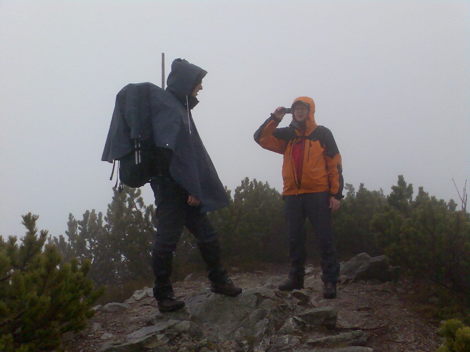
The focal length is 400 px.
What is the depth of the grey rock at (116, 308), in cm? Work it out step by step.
Endpoints: (102, 307), (129, 307)
True size ≈ 28.4 cm
Apparent size = 129 - 102 = 27 px
Distance from the camera = focal length × true size / apparent size = 400 × 28.4 / 27 = 420.7 cm
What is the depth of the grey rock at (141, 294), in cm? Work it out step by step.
Endpoints: (131, 296), (149, 288)
True size ≈ 23.4 cm
Apparent size = √((149 - 131)² + (296 - 288)²) = 20 px
Distance from the camera = focal length × true size / apparent size = 400 × 23.4 / 20 = 468.0 cm
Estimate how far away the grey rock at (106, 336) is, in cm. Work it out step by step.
Endpoints: (100, 337), (113, 336)
True size ≈ 11.2 cm
Apparent size = √((113 - 100)² + (337 - 336)²) = 13 px
Distance from the camera = focal length × true size / apparent size = 400 × 11.2 / 13 = 344.6 cm
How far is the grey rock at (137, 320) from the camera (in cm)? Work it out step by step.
Endpoints: (129, 320), (147, 319)
True size ≈ 17.3 cm
Apparent size = √((147 - 129)² + (320 - 319)²) = 18 px
Distance from the camera = focal length × true size / apparent size = 400 × 17.3 / 18 = 384.4 cm
